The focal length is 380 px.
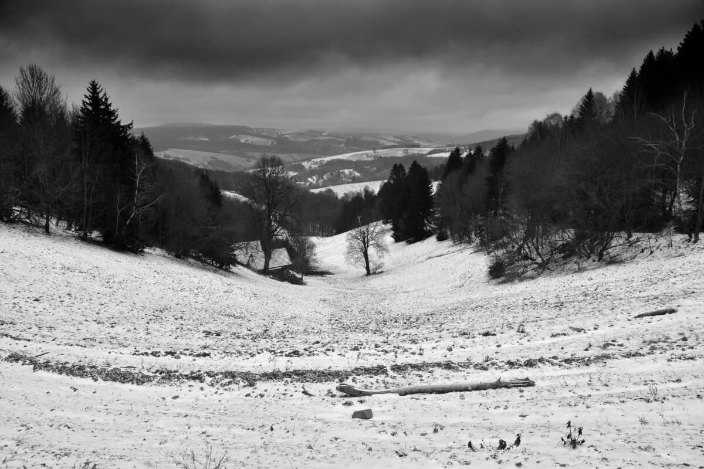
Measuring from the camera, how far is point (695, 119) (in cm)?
2986

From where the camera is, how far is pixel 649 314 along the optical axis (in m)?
13.8

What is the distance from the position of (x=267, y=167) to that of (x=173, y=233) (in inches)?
447

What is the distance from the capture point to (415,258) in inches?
2276

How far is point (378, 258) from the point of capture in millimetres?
65750

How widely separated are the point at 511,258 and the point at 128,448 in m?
32.4

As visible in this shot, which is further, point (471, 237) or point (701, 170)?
point (471, 237)

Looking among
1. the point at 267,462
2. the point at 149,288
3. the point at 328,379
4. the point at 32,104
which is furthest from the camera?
the point at 32,104

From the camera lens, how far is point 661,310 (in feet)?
45.3

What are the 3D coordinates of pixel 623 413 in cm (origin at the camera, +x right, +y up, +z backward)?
(498, -327, -704)

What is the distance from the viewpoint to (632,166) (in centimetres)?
2952

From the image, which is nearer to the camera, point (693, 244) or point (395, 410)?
point (395, 410)

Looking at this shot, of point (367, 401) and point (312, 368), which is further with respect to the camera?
point (312, 368)

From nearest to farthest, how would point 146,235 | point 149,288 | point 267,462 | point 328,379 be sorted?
point 267,462 → point 328,379 → point 149,288 → point 146,235

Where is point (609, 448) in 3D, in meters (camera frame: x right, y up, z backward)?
(3.87, -3.21, -5.76)

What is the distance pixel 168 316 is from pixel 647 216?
3305 cm

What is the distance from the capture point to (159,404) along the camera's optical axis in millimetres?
8688

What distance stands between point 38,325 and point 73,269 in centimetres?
836

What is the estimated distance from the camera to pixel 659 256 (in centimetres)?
2341

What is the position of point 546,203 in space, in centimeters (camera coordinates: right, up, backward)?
(1660, 268, -3278)

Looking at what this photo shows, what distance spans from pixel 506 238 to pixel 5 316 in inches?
1437

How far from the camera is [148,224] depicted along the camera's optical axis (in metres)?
35.8

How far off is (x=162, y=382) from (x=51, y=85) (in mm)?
53509
